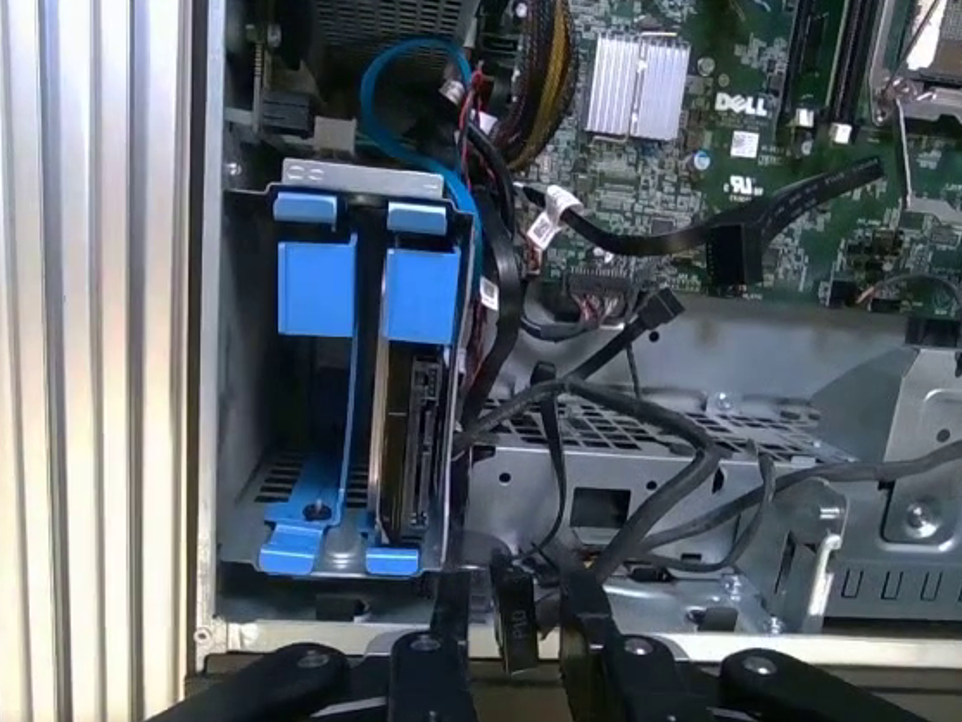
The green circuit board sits 0.33 m from the camera.
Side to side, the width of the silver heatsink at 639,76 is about 0.04 m.
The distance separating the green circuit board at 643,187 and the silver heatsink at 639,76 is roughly 0.05 m.
